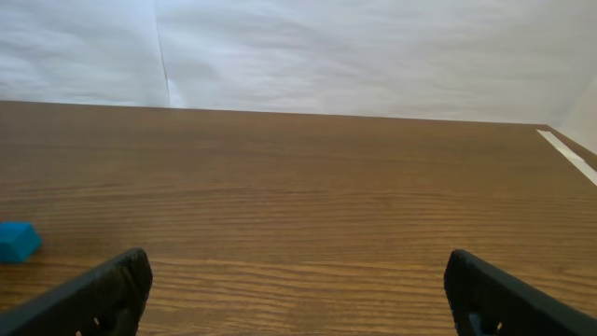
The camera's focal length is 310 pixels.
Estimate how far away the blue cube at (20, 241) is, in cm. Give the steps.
True span ≈ 3.8 cm
Endpoints: (20, 222), (20, 262)
Apparent span = 262 - 222 = 40 px
Depth = focal length · true span / apparent span = 310 · 3.8 / 40 = 29.4 cm
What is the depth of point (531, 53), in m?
0.574
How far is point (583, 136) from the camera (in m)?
0.617
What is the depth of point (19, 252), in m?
0.289
